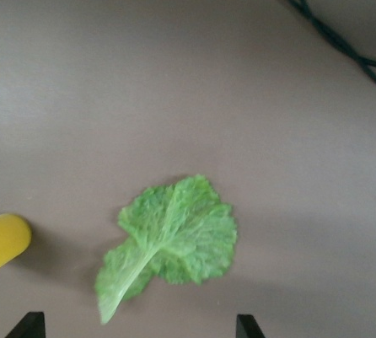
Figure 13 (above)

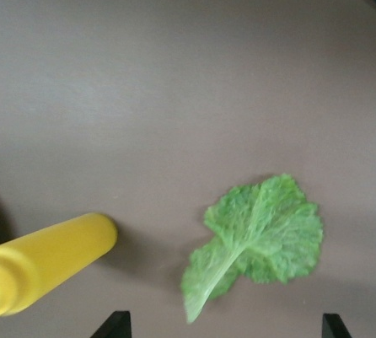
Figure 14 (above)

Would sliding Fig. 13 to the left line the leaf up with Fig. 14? No
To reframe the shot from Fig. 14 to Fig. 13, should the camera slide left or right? Right
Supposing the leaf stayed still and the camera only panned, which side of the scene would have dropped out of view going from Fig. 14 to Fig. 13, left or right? Left
